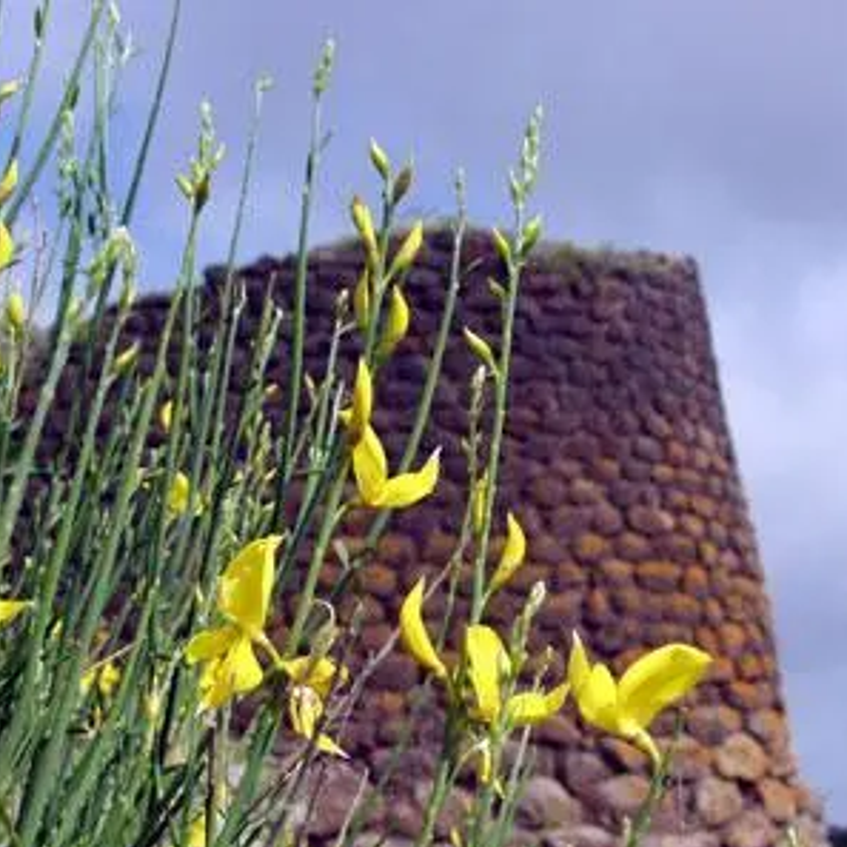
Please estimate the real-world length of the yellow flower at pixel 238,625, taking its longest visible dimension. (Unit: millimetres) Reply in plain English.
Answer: Best guess, 30 mm.
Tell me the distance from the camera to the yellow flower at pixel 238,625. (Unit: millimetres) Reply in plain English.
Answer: Its depth is about 576 mm.
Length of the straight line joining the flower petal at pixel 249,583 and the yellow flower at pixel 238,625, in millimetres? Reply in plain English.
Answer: Looks like 8 mm.
